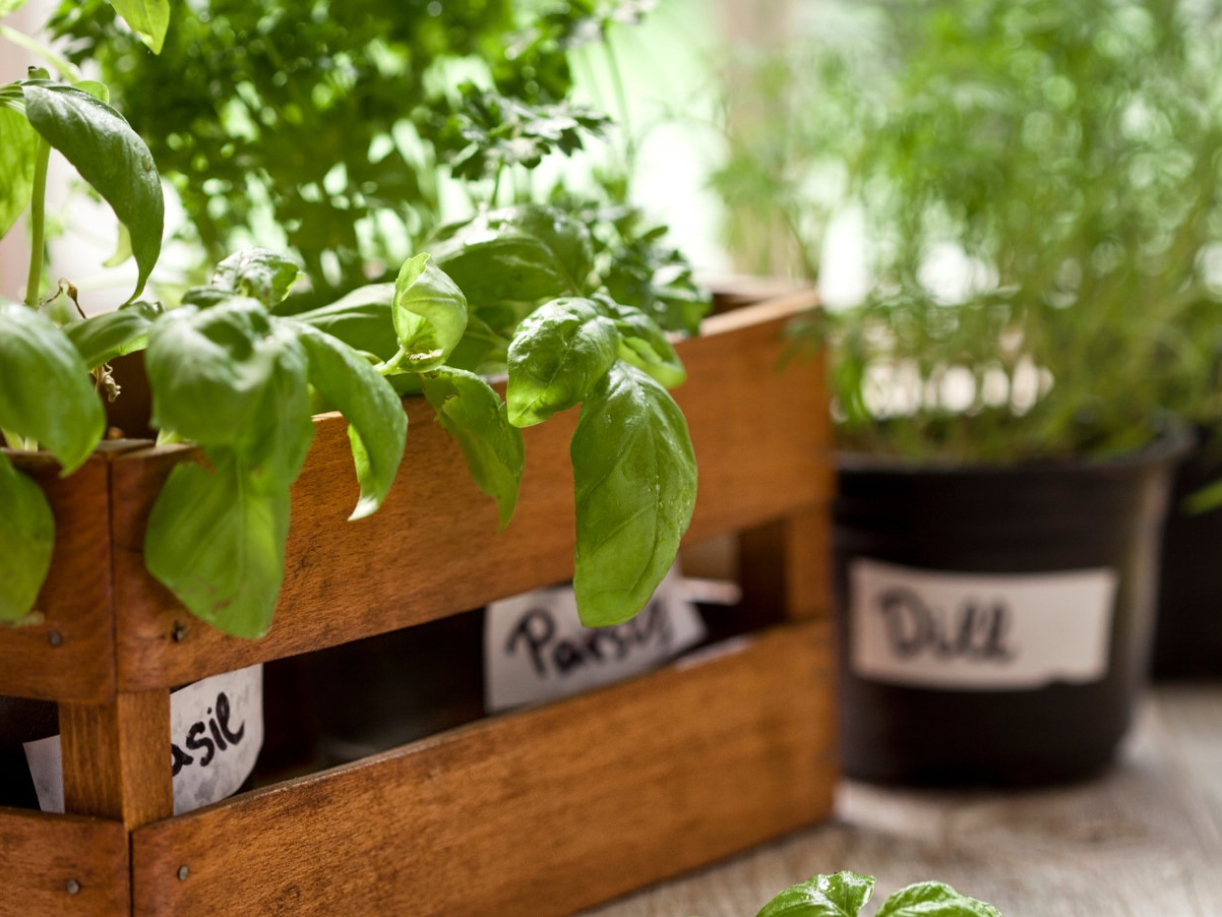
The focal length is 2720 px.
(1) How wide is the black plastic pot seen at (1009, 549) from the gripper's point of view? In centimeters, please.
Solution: approx. 12.4 centimeters
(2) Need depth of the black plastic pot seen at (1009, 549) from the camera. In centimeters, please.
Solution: approx. 95.5 centimeters
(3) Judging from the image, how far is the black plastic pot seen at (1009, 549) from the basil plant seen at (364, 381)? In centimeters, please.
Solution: approx. 31.9 centimeters
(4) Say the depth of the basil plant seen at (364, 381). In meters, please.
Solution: approx. 0.709 meters
